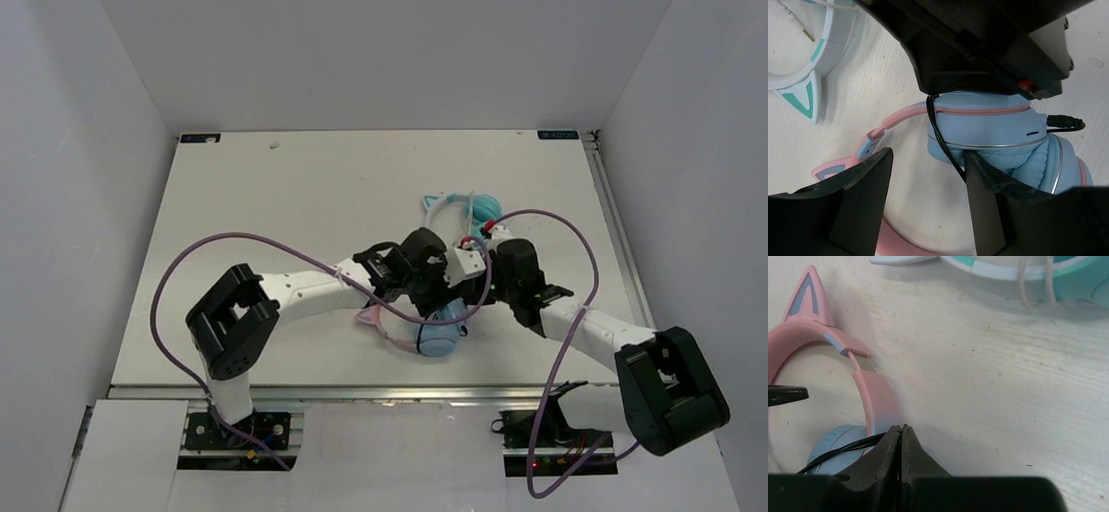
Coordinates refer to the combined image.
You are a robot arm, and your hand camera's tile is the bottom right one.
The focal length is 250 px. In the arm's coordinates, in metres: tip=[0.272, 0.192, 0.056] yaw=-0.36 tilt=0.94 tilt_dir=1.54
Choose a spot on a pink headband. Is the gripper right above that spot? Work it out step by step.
Pink headband: pixel (776, 356)
Spot straight below the gripper: (927, 426)
Gap right in the picture ≈ -0.141 m
Gap up in the picture ≈ 0.058 m
Picture right, in the arm's axes = (cos(yaw), sin(yaw)) = (cos(-0.36), sin(-0.36)) = (0.936, -0.352)
Picture up, in the arm's axes = (-sin(yaw), cos(yaw)) = (0.352, 0.936)
Move = gap right × picture right + gap up × picture up = -0.141 × (0.936, -0.352) + 0.058 × (0.352, 0.936) = (-0.112, 0.104) m
New position = tip + move = (0.272, 0.192) + (-0.112, 0.104) = (0.160, 0.296) m
Length of the move = √((-0.112)² + 0.104²) = 0.153 m
Lined up (within 0.02 m)? 0.153 ≥ 0.02, so no
